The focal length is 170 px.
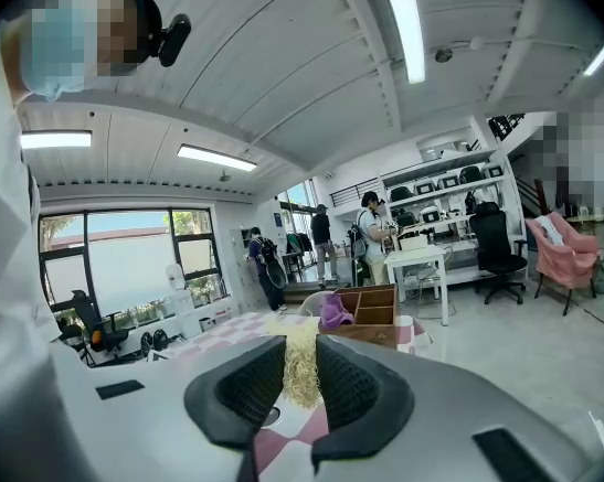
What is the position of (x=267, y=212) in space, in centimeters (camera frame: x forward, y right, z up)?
(497.9, -103.4, 87.6)

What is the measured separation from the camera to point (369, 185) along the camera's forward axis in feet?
23.977

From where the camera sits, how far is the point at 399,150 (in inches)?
254.29

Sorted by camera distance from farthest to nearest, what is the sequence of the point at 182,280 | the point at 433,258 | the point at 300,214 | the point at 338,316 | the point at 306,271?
the point at 300,214
the point at 306,271
the point at 182,280
the point at 433,258
the point at 338,316

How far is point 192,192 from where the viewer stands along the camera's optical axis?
316.4 centimetres

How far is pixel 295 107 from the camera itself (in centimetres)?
193.1

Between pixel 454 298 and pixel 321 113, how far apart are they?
3.158m

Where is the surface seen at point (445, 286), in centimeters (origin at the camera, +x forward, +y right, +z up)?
(125.7, 136.6, -40.8)

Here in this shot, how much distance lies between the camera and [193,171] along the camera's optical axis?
8.763ft

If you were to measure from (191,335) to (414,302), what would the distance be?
3.702 metres

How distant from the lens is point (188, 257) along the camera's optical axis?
322.6 cm

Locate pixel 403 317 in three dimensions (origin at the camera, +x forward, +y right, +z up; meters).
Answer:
(0.431, 0.312, -0.229)

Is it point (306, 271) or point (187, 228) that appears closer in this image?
point (187, 228)

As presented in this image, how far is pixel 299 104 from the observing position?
1882 millimetres

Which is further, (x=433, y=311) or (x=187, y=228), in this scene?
(x=187, y=228)

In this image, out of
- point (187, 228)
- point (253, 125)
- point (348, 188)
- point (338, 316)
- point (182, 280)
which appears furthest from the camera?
point (348, 188)

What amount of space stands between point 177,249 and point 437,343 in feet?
14.354

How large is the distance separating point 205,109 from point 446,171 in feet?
11.729

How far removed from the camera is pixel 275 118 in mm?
2066

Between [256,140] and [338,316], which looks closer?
[338,316]

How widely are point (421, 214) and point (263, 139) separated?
2.693 metres

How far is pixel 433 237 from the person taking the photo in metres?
5.667

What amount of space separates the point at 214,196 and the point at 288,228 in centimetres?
269.8
